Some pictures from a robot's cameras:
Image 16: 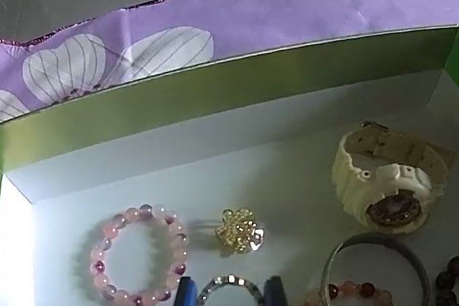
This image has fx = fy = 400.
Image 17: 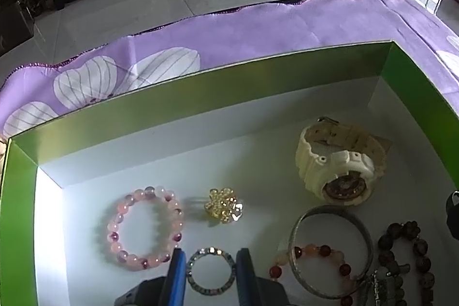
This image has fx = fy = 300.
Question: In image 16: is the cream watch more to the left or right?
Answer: right

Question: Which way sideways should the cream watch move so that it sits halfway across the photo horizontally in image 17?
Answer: left

